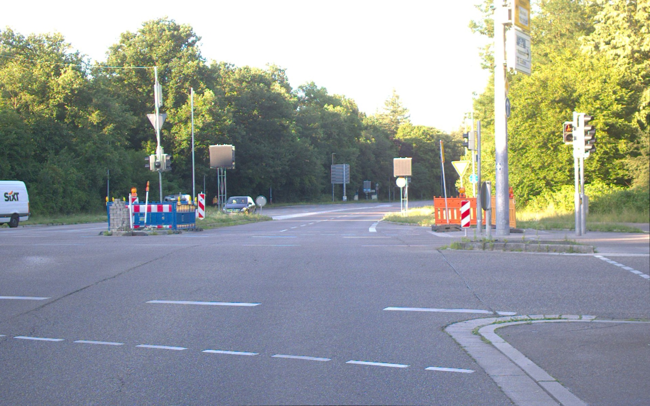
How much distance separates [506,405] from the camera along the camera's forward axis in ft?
25.8

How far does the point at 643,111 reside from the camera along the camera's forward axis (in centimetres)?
6195

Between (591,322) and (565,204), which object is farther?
(565,204)

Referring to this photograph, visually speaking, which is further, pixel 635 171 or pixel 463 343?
pixel 635 171

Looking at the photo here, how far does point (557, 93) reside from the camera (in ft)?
197

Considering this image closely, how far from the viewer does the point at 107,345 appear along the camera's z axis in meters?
10.7

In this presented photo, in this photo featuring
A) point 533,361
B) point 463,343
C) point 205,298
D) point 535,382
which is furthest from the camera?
point 205,298

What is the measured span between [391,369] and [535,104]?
5305cm

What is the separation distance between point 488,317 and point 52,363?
4982 mm

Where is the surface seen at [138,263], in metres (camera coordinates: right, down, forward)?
(-3.41, 1.18, 21.49)

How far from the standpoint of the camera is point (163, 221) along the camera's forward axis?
141ft

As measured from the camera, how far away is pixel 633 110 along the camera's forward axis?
60.7 metres

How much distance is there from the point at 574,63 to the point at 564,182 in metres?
7.97

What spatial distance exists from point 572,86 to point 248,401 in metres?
55.1

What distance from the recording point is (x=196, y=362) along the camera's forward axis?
970 cm

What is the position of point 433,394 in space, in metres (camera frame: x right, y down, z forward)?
(0.79, 1.39, 8.29)

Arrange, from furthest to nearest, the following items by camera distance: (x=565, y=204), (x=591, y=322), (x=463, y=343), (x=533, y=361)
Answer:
(x=565, y=204) > (x=591, y=322) > (x=463, y=343) > (x=533, y=361)

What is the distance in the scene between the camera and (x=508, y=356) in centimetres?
998

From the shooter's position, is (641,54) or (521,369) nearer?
(521,369)

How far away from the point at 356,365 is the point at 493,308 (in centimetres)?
423

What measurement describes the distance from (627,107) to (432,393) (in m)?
54.6

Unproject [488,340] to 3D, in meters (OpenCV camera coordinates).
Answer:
(1.56, 1.33, 10.91)

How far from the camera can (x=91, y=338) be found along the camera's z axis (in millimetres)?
11181
